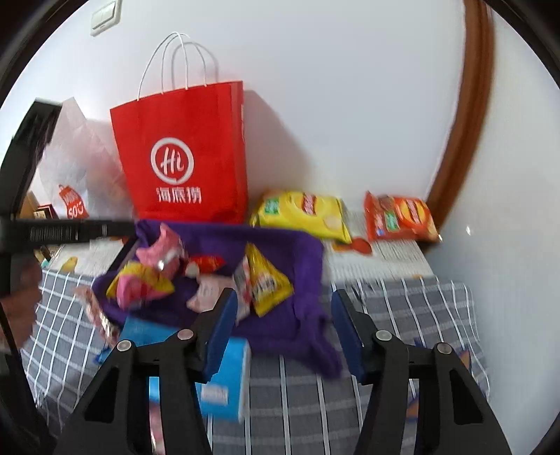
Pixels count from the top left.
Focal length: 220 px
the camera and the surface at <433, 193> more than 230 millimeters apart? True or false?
True
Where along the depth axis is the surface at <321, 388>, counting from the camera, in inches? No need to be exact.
Close to 8 inches.
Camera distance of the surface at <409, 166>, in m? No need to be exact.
Around 0.42 meters.
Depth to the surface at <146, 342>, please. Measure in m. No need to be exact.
Close to 0.18 meters.
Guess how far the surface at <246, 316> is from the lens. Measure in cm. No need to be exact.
The surface at <246, 316> sits about 27 centimeters away.
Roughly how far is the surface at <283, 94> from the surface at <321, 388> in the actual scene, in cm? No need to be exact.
approx 46 centimeters
